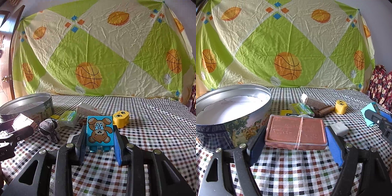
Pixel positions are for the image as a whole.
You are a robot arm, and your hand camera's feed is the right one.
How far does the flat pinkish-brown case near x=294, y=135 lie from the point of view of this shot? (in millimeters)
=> About 97 millimeters.
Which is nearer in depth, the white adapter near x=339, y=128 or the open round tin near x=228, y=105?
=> The nearer one is the white adapter.
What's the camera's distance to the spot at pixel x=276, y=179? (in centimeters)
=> About 9.0 centimeters.
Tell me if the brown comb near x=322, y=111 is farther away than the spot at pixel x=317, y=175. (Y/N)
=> Y.
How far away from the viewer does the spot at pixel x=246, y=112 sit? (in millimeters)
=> I'd say 250 millimeters.
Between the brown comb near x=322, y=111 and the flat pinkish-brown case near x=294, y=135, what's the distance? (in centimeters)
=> It's about 19.8 centimeters.
